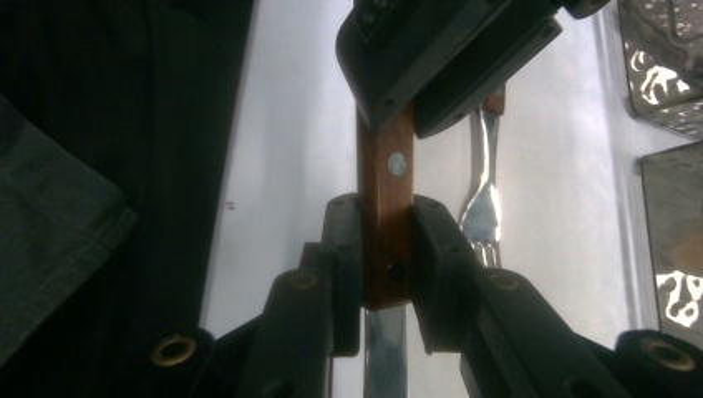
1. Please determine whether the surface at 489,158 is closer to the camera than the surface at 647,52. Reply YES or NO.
YES.
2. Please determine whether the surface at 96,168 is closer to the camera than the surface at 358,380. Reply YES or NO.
NO.
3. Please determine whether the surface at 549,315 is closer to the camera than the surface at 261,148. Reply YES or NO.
YES.
